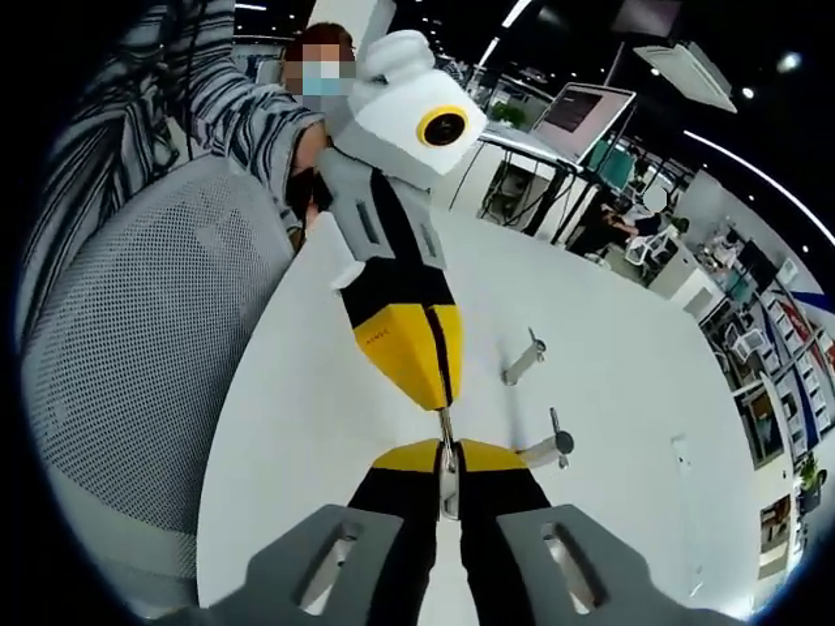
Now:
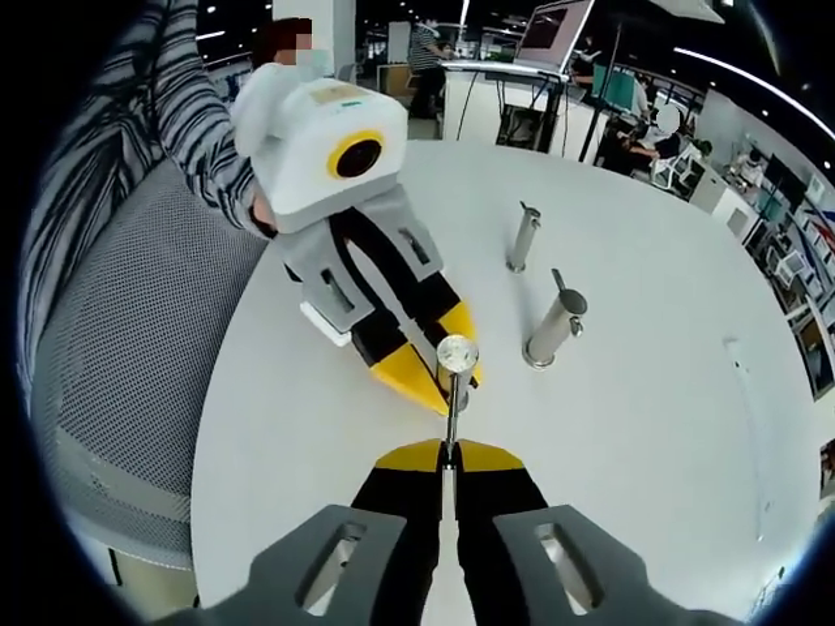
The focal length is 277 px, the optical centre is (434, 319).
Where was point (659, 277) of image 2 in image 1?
[625, 385]
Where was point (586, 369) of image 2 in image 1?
[554, 476]
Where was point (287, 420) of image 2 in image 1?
[298, 509]
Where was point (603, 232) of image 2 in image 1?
[583, 340]
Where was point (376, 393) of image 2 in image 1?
hidden
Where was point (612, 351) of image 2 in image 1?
[576, 460]
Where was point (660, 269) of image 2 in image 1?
[627, 377]
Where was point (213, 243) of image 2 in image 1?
[209, 289]
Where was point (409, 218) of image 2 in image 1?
moved
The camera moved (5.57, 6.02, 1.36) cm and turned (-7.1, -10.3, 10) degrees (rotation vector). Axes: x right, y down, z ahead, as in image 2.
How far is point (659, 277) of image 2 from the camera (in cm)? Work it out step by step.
Same point in image 1: (625, 385)
Lens distortion: too large to triangulate
Estimated depth: about 26.6 cm
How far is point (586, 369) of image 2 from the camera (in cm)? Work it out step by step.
Same point in image 1: (554, 476)
Lens distortion: too large to triangulate
Estimated depth: about 19.3 cm
